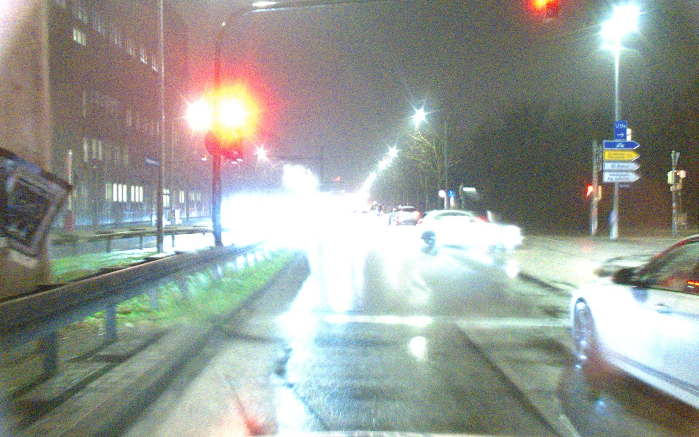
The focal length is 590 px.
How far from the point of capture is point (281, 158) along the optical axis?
4879 centimetres

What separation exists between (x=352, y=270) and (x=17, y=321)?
11888 mm

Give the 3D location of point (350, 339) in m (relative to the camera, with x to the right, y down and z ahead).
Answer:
(-0.05, 1.46, 7.23)

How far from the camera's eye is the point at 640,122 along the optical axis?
2869cm

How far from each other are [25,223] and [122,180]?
59433mm

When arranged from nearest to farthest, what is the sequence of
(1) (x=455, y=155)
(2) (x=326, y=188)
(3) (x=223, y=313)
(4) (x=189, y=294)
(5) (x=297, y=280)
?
1. (3) (x=223, y=313)
2. (4) (x=189, y=294)
3. (5) (x=297, y=280)
4. (2) (x=326, y=188)
5. (1) (x=455, y=155)

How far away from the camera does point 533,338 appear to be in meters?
7.42

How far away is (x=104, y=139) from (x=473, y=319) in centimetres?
5468

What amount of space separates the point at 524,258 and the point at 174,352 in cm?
1494

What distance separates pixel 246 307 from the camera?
9.03 metres

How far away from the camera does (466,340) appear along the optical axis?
7281mm

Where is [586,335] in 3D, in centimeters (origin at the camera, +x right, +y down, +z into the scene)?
(247, 123, 629)

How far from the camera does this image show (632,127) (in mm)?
28918

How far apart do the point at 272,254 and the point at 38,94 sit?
1138cm

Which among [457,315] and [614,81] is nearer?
[457,315]

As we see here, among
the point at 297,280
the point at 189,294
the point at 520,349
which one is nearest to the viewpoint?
the point at 520,349

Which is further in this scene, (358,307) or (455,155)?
(455,155)

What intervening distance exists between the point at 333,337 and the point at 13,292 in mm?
3611

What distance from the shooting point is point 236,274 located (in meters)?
12.4

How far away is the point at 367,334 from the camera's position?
24.5 ft

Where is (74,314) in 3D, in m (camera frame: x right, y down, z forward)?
(-2.15, 0.73, 4.52)

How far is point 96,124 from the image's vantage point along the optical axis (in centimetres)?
5416

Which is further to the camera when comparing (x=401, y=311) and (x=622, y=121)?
(x=622, y=121)
